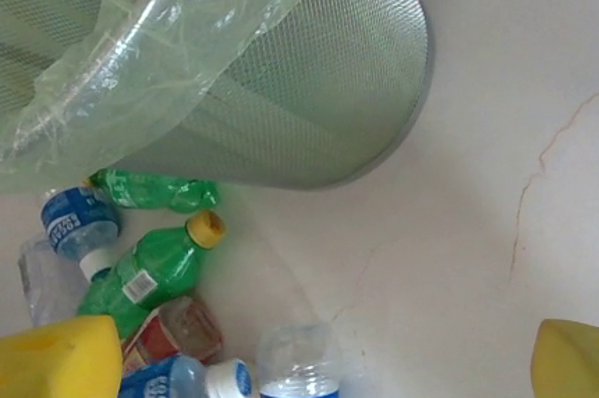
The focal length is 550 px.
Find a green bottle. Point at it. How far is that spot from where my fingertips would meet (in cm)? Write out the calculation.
Where the fingertips would meet: at (327, 344), depth ≈ 9.4 cm
Green bottle: at (159, 270), depth ≈ 45.8 cm
Forward = object depth - fingertip depth = 45.8 - 9.4 = 36.4 cm
Right of the fingertips ≈ -13.5 cm
Down from the fingertips ≈ 6.8 cm
Total distance = √(forward² + right² + down²) = √(36.4² + (-13.5)² + 6.8²) = 39.4 cm
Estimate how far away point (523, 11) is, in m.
0.397
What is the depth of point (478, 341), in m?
0.369
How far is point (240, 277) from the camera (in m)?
0.477
